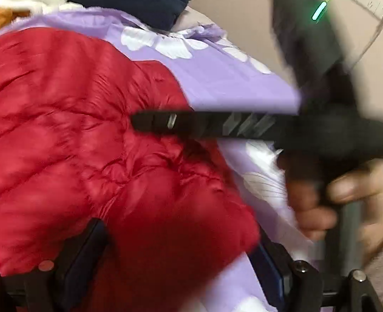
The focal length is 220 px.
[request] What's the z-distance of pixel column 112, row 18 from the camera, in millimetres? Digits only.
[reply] 412
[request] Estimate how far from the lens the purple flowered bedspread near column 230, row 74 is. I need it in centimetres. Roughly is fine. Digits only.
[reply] 46
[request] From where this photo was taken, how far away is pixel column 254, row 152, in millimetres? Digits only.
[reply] 311
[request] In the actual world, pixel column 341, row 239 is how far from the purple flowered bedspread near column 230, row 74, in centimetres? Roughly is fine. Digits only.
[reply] 42
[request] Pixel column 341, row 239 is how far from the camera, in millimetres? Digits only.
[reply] 108
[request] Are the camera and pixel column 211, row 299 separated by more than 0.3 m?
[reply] no
